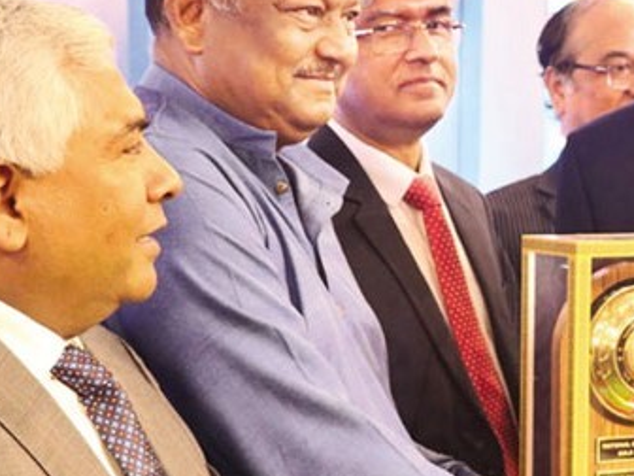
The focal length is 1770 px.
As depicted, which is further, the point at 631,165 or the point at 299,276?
the point at 631,165

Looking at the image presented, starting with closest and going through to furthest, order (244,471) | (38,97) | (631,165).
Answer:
1. (38,97)
2. (244,471)
3. (631,165)

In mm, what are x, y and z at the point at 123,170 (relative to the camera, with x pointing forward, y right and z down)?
(1759, -189, -65)

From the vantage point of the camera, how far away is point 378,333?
230 centimetres

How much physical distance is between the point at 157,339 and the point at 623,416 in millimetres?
670

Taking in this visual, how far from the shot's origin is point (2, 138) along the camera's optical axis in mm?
1679

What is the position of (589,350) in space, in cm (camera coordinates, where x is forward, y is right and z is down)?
(230, 36, 15)

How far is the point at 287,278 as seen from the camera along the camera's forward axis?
6.96 feet

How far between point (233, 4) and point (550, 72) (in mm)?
1961

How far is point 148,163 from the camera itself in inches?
70.8

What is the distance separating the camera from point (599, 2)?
3973mm

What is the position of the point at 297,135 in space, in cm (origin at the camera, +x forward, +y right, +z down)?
(223, -2, -13)

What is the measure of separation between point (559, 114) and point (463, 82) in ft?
3.86

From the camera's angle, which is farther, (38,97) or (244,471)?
(244,471)

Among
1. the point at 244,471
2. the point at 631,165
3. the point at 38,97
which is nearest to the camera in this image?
the point at 38,97

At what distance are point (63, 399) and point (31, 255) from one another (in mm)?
153

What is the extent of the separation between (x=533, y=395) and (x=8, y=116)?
3.27 ft

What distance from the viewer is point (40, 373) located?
175 cm

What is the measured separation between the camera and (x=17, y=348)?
5.71ft

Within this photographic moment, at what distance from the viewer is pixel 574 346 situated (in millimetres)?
2282

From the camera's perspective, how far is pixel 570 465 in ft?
7.56

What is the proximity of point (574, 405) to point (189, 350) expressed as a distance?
553 mm

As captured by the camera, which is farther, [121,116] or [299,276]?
[299,276]
